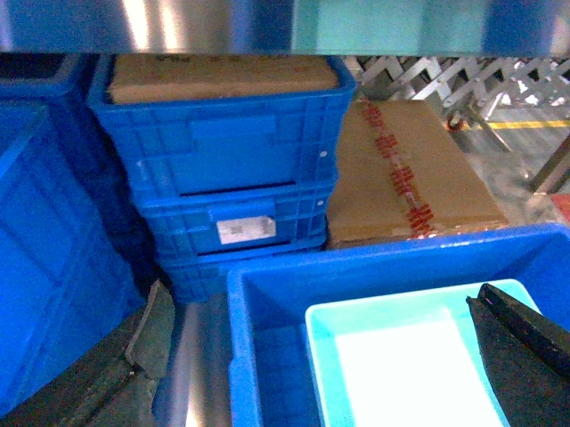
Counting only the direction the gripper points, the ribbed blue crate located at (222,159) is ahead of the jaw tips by 399 millimetres.
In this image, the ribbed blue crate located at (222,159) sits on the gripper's left.
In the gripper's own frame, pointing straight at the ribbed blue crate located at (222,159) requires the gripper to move down.
